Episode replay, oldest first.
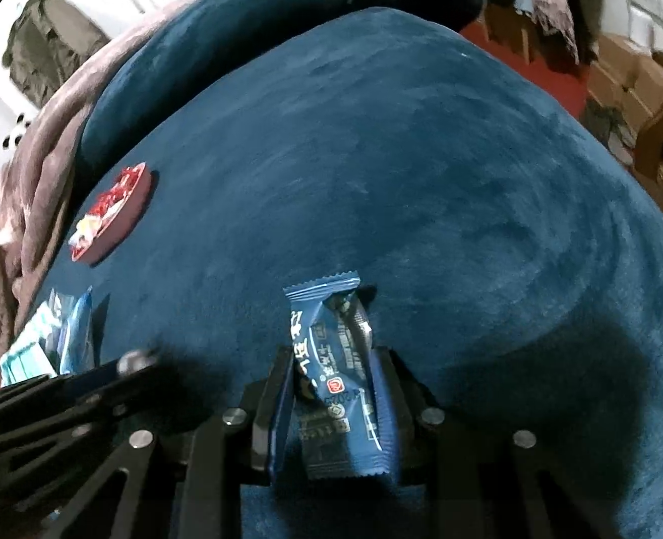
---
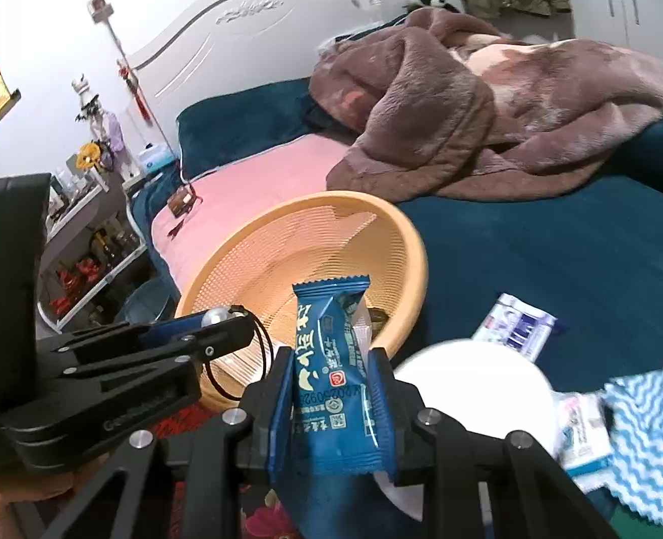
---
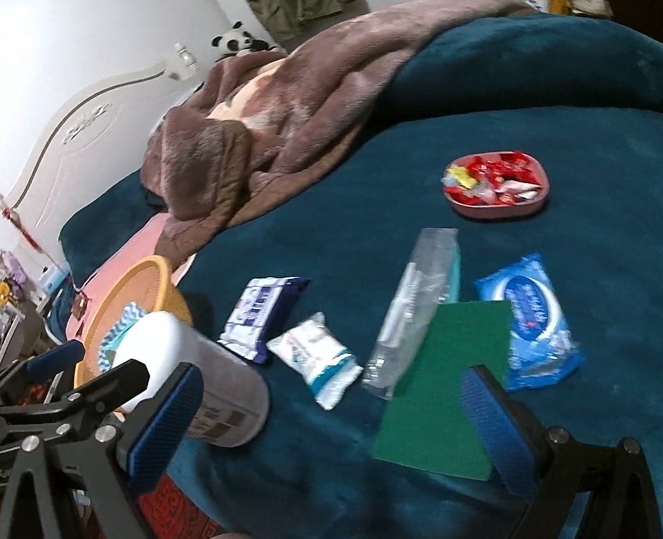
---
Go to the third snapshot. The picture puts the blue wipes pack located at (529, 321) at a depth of 21cm.
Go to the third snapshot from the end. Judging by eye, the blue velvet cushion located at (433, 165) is 15cm from the camera.
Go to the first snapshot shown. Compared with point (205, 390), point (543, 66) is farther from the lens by 74cm.
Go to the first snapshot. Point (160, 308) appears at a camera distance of 20cm.
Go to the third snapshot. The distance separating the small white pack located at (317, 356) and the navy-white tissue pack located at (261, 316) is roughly 11cm.
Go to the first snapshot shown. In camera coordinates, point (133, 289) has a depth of 23cm.
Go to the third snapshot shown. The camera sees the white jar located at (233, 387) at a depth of 26cm.
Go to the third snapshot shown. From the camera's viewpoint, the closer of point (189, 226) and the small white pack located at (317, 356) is the small white pack located at (317, 356).
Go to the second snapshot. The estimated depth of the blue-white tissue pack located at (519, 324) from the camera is 26cm.
